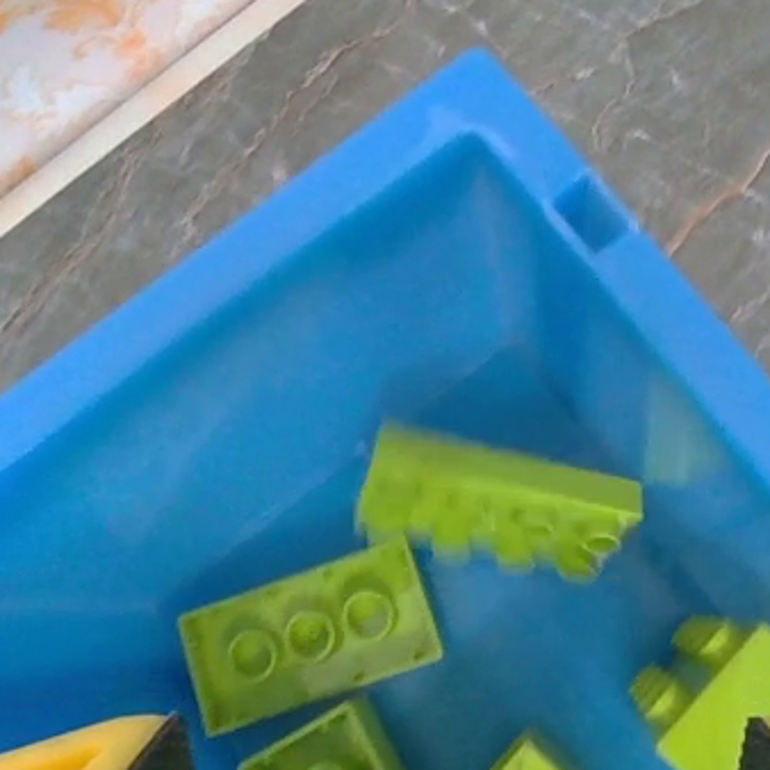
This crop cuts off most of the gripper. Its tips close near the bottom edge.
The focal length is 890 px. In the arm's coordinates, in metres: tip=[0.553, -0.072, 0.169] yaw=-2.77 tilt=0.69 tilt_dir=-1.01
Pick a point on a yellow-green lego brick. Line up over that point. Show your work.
Yellow-green lego brick: pixel (759, 675)
Going straight down, the gripper lands at: (549, 677)
Error right in the picture ≈ 0.044 m
Error up in the picture ≈ 0.004 m
Picture right, in the arm's axes = (cos(yaw), sin(yaw)) = (cos(-2.77), sin(-2.77)) = (-0.932, -0.363)
Picture up, in the arm's axes = (-sin(yaw), cos(yaw)) = (0.363, -0.932)
Move = error right × picture right + error up × picture up = 0.044 × (-0.932, -0.363) + 0.004 × (0.363, -0.932) = (-0.040, -0.020) m
Goal = tip + move = (0.553, -0.072) + (-0.040, -0.020) = (0.513, -0.092) m
Distance to move = √((-0.040)² + (-0.020)²) = 0.045 m
Lined up before moving (within 0.02 m)? 0.045 ≥ 0.02, so no
